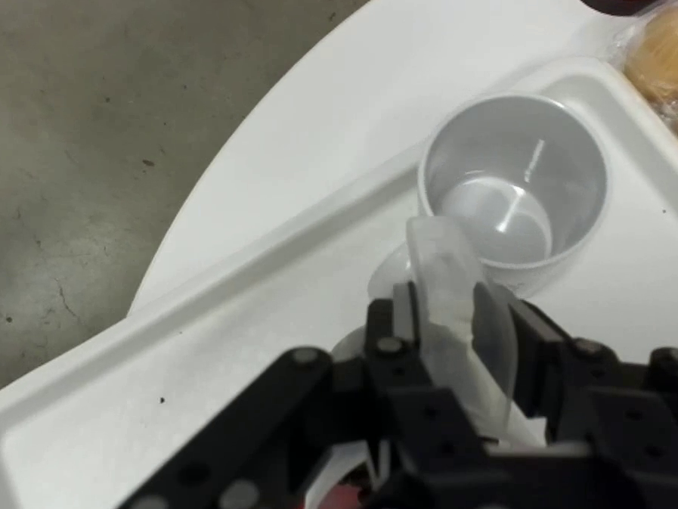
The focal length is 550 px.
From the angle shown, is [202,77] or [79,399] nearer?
[79,399]

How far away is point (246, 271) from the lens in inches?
13.10

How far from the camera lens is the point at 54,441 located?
0.34m

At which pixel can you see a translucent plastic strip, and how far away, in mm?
(443, 259), 164 mm

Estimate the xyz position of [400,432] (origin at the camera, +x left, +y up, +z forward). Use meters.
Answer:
(-0.010, -0.031, 0.094)

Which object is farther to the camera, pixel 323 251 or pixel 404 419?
pixel 323 251

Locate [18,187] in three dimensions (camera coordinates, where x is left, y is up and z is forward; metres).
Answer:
(0.753, 0.158, 1.313)

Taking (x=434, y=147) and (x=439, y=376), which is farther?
(x=434, y=147)

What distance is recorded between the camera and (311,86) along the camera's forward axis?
0.38 m

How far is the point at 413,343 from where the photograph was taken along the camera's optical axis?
5.12 inches

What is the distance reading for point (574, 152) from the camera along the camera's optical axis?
25.9cm

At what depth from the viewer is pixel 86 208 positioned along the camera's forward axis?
1281 mm

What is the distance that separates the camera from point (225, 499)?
0.274ft

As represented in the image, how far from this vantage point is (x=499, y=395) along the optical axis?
0.14m

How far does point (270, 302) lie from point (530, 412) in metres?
0.22

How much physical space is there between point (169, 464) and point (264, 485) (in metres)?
0.02

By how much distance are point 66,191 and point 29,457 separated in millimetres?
1091

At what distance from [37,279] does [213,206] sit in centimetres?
106.9
